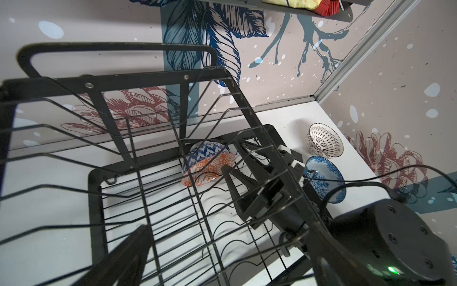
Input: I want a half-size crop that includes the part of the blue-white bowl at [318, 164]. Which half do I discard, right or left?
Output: left
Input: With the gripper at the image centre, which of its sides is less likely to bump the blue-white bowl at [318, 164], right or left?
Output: left
